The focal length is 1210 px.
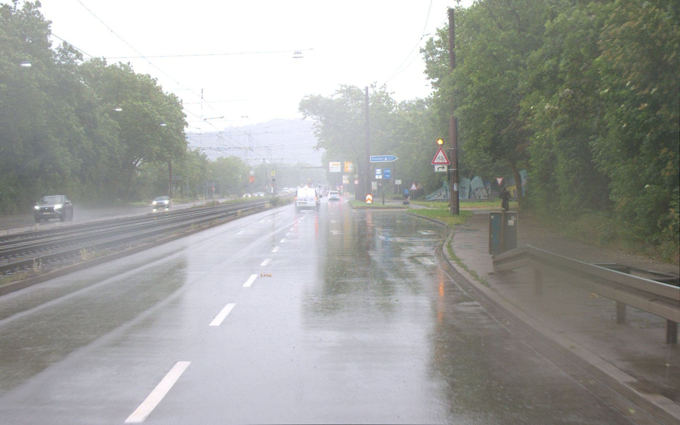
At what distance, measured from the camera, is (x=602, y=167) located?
120 ft

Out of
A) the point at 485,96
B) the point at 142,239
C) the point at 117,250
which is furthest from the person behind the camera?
the point at 485,96

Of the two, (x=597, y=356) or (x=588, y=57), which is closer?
(x=597, y=356)

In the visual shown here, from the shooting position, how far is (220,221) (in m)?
54.4

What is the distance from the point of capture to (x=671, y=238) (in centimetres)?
2384

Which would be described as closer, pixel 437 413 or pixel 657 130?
pixel 437 413

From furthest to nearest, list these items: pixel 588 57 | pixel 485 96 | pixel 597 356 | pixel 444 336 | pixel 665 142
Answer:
1. pixel 444 336
2. pixel 485 96
3. pixel 588 57
4. pixel 665 142
5. pixel 597 356

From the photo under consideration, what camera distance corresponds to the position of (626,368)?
33.2 ft

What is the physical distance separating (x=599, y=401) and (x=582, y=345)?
282cm

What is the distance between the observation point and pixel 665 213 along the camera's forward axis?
24091mm

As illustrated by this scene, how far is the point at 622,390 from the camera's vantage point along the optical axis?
9.32 meters

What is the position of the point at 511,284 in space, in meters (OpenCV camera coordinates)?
(2.75, 1.20, 19.21)

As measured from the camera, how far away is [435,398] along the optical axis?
29.9 feet

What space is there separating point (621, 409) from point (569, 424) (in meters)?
0.96

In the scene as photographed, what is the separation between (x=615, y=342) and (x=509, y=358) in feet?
32.0

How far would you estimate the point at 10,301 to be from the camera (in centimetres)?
1728

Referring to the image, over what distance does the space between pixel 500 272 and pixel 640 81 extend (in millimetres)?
5435

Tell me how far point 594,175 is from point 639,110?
12.1 meters

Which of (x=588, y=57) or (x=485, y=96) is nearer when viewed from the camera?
(x=588, y=57)

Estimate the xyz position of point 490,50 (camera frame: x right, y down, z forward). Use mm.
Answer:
(7936, -8152, 62995)

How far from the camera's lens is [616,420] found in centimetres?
814

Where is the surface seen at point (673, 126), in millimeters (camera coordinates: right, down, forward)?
(6363, -1548, 23038)

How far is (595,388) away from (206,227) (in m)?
37.7
